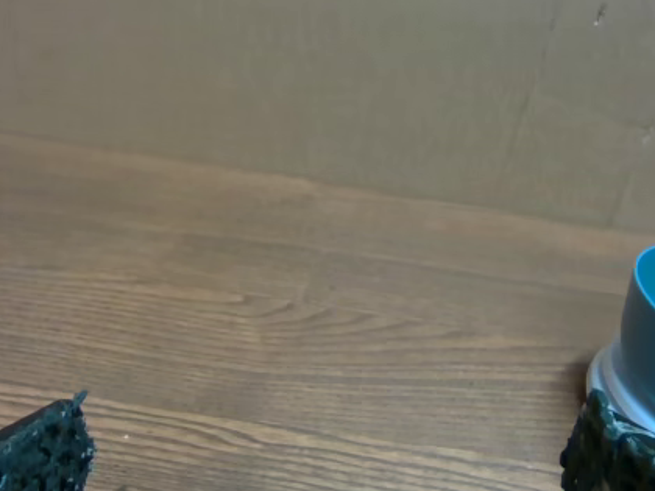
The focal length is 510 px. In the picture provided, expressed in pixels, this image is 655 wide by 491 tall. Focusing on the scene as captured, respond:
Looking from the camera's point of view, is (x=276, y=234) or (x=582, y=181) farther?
(x=582, y=181)

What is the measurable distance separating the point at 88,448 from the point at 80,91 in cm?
58.1

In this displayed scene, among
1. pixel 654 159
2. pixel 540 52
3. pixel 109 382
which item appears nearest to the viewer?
pixel 109 382

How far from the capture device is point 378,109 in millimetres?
567

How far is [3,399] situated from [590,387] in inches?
14.29

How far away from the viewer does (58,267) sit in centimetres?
39.9

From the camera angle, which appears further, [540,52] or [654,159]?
[654,159]

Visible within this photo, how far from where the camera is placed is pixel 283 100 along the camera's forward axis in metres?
0.571

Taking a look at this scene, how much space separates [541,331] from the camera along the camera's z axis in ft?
1.334

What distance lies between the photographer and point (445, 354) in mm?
367

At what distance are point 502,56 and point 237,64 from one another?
11.17 inches

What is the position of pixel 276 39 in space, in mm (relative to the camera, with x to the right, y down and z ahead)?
(-53, -218, 539)

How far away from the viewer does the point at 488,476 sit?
0.922 feet

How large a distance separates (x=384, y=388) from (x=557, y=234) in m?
0.346

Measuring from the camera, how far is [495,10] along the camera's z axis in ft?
1.668

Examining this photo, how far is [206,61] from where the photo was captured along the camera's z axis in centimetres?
55.6

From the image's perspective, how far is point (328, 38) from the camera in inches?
21.03

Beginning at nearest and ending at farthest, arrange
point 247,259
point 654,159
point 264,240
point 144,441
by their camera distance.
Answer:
1. point 144,441
2. point 247,259
3. point 264,240
4. point 654,159

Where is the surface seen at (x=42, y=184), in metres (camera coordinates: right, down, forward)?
(-0.286, -0.061, 0.515)

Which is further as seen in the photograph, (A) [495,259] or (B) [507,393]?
(A) [495,259]

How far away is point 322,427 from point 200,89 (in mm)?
418

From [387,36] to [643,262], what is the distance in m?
0.342

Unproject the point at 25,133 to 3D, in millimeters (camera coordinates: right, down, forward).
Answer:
(-363, -135, 615)
